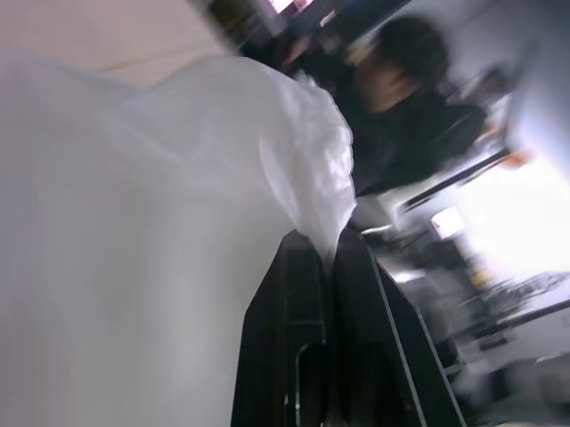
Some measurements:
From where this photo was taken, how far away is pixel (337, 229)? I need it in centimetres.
About 7.6 cm.

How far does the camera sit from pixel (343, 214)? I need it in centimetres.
About 7.9 cm.

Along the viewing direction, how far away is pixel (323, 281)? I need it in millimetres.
About 68 mm.

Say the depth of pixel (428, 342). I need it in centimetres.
About 6.0 cm.

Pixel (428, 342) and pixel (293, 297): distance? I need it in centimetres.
About 2.4 cm.

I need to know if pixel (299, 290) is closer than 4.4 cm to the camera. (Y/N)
N.

